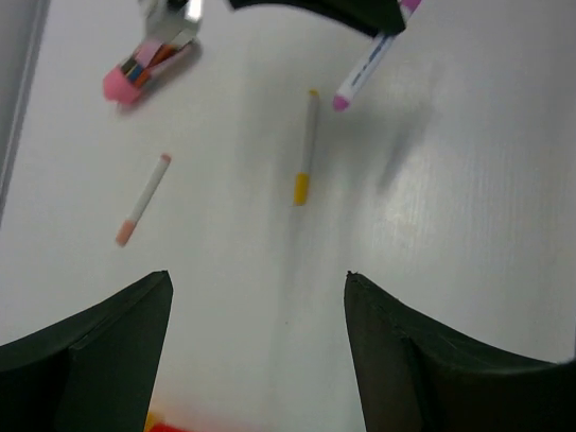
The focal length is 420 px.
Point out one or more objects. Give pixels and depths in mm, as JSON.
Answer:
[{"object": "pink block", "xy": [144, 61], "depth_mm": 490}]

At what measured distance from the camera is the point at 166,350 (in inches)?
17.32

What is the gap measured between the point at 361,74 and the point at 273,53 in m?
0.201

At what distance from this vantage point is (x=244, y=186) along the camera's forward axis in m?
0.448

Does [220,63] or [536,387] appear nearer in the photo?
[536,387]

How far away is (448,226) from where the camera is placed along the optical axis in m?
0.378

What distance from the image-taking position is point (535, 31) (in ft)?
1.270

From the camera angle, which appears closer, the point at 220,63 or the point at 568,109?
the point at 568,109

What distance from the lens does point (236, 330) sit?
1.379 ft

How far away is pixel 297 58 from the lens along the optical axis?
1.502 feet

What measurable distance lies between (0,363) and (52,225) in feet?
1.718

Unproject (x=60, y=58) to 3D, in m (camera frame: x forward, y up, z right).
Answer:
(0.577, 0.221, -0.320)

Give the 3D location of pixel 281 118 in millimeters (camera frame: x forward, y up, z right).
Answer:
(450, 104, -7)

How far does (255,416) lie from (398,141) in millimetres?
301

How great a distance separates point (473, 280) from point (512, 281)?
30mm

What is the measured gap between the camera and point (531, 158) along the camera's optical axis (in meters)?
0.368

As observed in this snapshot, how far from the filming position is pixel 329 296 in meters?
0.398

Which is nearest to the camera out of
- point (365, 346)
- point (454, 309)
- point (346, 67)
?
point (365, 346)
